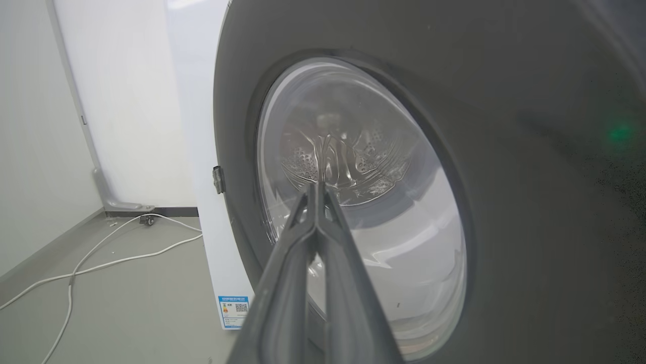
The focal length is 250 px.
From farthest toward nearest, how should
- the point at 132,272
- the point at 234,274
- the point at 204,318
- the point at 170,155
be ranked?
the point at 170,155 → the point at 132,272 → the point at 204,318 → the point at 234,274

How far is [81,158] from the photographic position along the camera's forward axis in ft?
3.230

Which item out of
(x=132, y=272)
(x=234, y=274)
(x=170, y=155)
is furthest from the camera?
(x=170, y=155)

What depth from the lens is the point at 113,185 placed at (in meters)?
1.085

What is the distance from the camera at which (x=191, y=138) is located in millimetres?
429

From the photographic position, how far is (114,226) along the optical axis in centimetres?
109.5

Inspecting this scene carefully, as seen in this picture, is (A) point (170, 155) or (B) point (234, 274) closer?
(B) point (234, 274)

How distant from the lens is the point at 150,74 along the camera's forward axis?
908 millimetres

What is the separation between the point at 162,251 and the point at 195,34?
34.80 inches

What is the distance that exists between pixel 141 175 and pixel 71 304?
1.762 feet

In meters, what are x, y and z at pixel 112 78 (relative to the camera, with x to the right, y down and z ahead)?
(-0.797, -0.368, 0.912)

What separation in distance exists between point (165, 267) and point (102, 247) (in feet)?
1.115

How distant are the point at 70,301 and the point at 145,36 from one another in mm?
913

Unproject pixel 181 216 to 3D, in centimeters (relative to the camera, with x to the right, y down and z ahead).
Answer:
(-65.9, 19.7, 116.3)

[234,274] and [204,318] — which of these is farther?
[204,318]

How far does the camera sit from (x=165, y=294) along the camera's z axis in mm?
757

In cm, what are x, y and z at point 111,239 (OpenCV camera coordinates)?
(-88.2, 27.3, 100.9)

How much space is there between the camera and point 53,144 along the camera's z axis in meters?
0.864

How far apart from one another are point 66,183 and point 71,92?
35.8cm

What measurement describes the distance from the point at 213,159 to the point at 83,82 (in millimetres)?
933

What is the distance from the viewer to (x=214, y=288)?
0.561 m

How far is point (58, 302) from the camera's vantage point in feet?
2.342

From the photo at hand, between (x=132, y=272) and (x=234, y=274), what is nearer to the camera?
(x=234, y=274)
